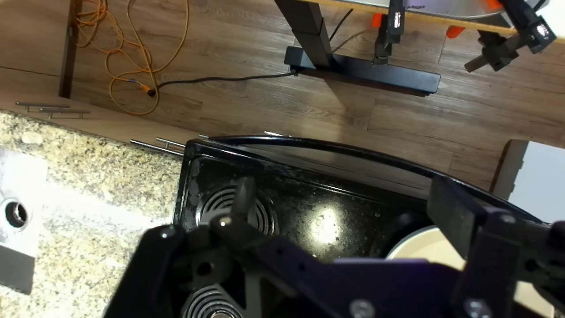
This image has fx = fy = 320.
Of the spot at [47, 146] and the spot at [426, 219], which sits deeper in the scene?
The spot at [47, 146].

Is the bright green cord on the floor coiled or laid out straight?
It's orange, not green, and loosely coiled.

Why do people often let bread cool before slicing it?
Cooling lets the inside set, so the loaf slices cleanly instead of turning gummy.

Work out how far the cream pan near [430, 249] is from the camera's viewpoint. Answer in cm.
61.4 cm.

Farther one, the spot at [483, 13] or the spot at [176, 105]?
The spot at [176, 105].

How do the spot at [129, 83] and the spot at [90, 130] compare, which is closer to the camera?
The spot at [90, 130].

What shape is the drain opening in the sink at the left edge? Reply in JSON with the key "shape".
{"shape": "round"}

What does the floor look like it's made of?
It looks like wood or wood-effect planks.

